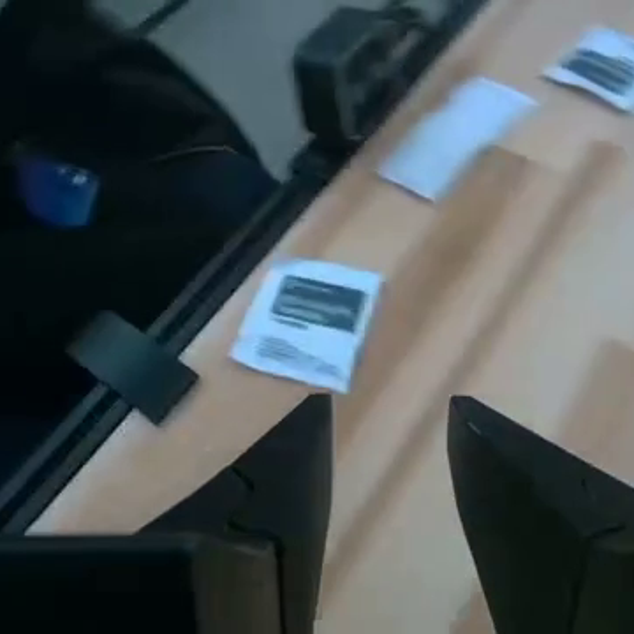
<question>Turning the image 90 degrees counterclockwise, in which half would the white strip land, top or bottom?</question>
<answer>top</answer>
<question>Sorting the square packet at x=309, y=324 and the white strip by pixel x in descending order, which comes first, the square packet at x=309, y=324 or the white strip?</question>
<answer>the white strip</answer>
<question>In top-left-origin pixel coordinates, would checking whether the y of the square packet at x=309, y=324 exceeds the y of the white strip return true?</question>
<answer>yes</answer>
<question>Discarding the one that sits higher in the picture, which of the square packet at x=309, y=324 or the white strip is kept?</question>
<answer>the square packet</answer>
